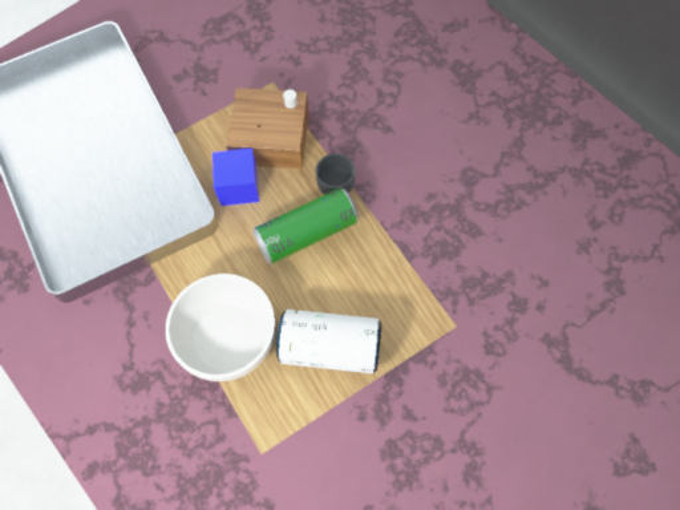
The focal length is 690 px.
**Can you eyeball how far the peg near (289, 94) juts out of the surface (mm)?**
19

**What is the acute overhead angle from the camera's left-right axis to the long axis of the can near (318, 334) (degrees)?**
7

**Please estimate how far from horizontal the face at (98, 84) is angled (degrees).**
0

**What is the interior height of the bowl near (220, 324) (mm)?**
54

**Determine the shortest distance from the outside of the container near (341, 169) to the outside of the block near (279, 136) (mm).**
24

